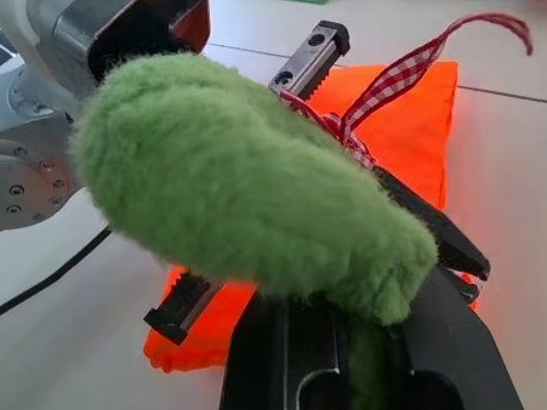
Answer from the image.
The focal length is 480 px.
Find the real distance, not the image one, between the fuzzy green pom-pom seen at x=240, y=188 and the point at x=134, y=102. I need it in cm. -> 1.8 cm
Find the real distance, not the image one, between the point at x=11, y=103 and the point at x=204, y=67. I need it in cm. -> 16.2 cm
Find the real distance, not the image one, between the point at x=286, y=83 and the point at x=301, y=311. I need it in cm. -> 10.3 cm
